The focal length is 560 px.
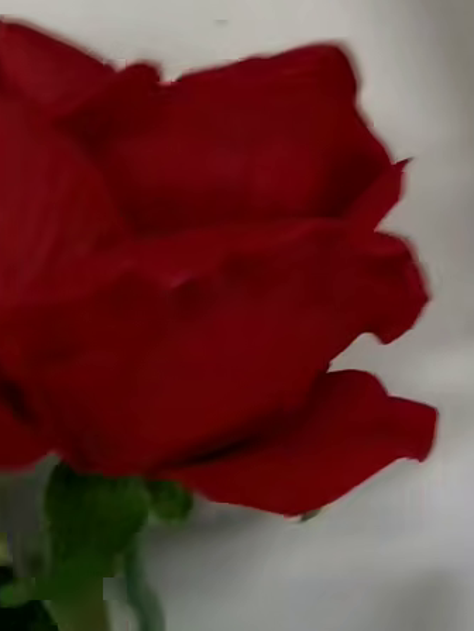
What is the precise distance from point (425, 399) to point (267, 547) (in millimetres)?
48

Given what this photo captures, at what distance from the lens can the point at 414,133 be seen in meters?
0.113

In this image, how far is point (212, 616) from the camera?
12.7 centimetres

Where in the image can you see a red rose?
(164,309)

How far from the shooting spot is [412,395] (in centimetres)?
11.9

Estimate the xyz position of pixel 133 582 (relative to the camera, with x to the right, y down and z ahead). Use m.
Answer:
(-0.023, 0.061, 0.126)

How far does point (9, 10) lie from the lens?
0.370 feet

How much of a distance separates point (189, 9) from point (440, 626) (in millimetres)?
146

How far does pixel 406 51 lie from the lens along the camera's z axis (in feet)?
0.364

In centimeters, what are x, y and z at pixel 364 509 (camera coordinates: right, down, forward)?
(2.8, 4.3, 12.2)

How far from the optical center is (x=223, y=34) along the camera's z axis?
0.112 meters

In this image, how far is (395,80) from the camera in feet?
0.366

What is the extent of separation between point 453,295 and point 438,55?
4.9 centimetres

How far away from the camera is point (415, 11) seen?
110mm

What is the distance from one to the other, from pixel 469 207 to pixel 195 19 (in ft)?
0.225
